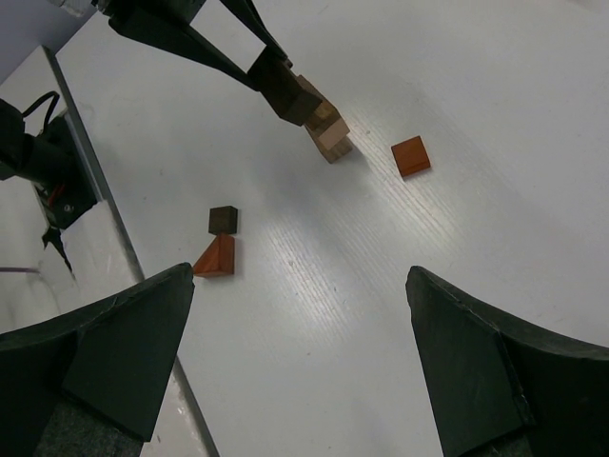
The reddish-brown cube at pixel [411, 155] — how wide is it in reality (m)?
I'd put it at 0.029 m.
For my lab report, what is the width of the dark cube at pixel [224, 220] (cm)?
Around 3.3 cm, I'd say.
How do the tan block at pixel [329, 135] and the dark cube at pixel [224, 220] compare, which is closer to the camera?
It's the tan block.
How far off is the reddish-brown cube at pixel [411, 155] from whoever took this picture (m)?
0.360 m or so.
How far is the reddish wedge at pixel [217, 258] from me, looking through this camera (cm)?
Around 39.9 cm.
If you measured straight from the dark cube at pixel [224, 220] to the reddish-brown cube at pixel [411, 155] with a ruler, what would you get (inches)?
8.5 in
